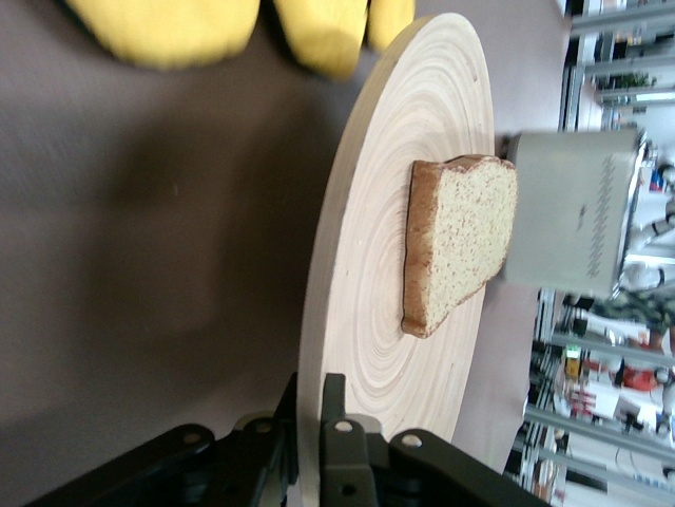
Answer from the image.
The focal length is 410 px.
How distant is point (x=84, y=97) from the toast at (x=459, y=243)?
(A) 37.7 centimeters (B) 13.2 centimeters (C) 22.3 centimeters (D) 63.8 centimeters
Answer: C
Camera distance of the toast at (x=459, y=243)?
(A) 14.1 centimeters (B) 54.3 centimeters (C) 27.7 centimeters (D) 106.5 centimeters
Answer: C
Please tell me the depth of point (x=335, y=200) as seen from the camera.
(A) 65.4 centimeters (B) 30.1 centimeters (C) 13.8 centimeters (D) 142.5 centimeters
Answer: C
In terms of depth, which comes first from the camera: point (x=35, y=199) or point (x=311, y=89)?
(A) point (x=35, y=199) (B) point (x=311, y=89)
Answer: A
